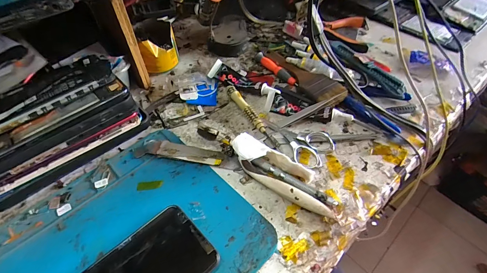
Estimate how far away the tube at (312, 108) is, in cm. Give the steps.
Edge pixels: (279, 123), (347, 91)
Actual span across the line of sight ≈ 9.7 cm
Span in the image = √((347 - 279)² + (123 - 91)²) = 75 px
Focal length ≈ 270 px
Depth = focal length · actual span / span in the image = 270 · 9.7 / 75 = 34.9 cm
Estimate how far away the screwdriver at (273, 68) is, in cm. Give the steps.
Edge pixels: (257, 54), (297, 86)
Actual span across the line of sight ≈ 7.8 cm
Span in the image = √((297 - 257)² + (86 - 54)²) = 51 px
Depth = focal length · actual span / span in the image = 270 · 7.8 / 51 = 41.3 cm
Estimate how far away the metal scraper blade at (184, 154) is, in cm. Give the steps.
Edge pixels: (137, 147), (224, 157)
Actual span across the line of sight ≈ 10.1 cm
Span in the image = √((224 - 137)² + (157 - 147)²) = 88 px
Depth = focal length · actual span / span in the image = 270 · 10.1 / 88 = 31.0 cm
